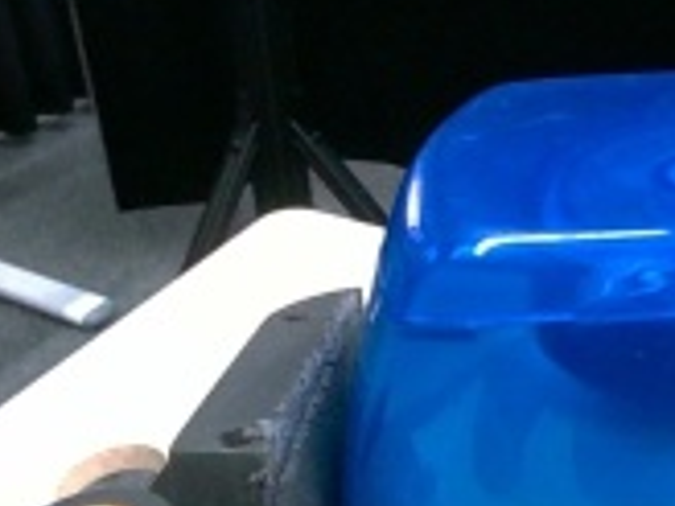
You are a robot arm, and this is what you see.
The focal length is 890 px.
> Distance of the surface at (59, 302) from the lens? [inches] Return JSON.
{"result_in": 65}
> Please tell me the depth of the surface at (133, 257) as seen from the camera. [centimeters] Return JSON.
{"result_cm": 179}
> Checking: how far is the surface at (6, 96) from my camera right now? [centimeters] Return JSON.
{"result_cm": 220}
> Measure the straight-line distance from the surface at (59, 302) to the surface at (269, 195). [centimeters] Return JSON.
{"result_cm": 41}
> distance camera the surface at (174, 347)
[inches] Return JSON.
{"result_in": 20}
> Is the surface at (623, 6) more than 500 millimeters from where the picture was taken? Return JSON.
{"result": true}
